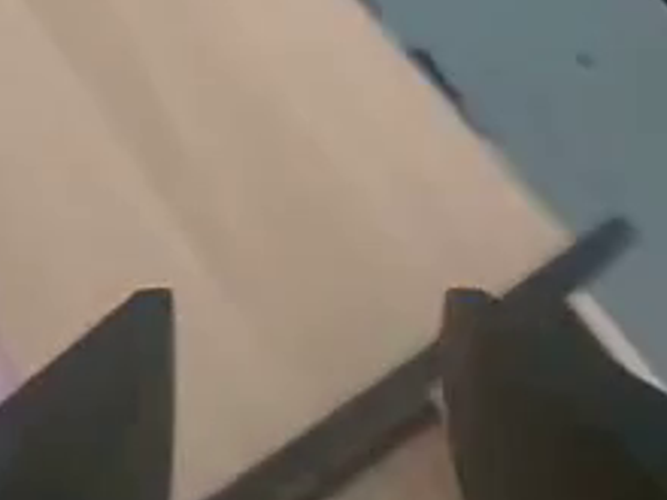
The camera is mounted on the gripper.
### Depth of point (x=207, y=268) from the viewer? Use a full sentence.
The scene depth at point (x=207, y=268) is 35.7 cm.

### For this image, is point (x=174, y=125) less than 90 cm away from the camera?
yes

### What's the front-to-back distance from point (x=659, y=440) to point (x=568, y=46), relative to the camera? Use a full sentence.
Along the optical axis, point (x=568, y=46) is offset behind point (x=659, y=440) by 161.8 cm.

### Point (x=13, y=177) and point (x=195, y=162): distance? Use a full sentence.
Point (x=13, y=177) and point (x=195, y=162) sit about 6.8 cm from each other.

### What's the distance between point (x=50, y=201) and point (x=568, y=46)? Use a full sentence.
Taking depth into account, point (x=50, y=201) and point (x=568, y=46) are 146.4 cm apart.

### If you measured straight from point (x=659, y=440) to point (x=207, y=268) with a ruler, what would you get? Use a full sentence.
Measured point to point, point (x=659, y=440) and point (x=207, y=268) are 29.0 cm apart.

